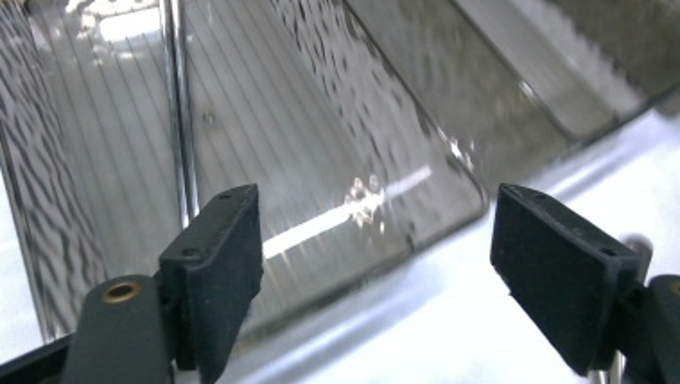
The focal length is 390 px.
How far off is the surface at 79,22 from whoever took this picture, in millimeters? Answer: Roughly 247 mm.
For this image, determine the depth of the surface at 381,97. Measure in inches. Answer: That's 7.7 in.
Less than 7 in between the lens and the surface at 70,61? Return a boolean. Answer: False
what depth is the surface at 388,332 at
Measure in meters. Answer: About 0.202 m from the camera.
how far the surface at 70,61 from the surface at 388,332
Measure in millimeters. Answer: It comes to 243 mm.
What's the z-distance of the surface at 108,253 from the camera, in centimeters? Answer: Approximately 19.2 cm.
